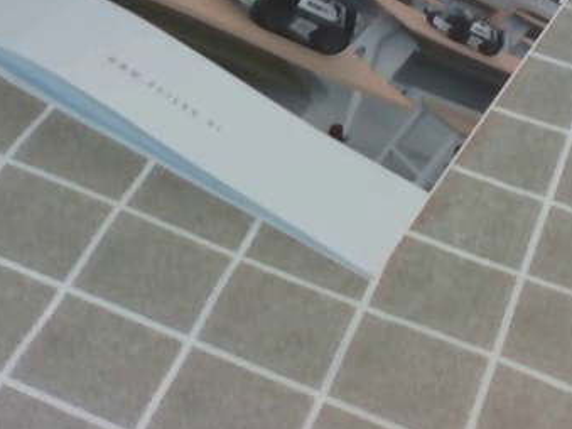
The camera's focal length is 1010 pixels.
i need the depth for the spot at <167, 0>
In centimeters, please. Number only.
42.9
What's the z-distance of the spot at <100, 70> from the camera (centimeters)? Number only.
40.0
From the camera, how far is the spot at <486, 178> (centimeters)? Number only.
40.7
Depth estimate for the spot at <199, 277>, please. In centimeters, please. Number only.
36.6
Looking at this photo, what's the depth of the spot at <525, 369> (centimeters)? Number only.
35.9
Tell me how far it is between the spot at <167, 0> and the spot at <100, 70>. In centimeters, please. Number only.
5.0
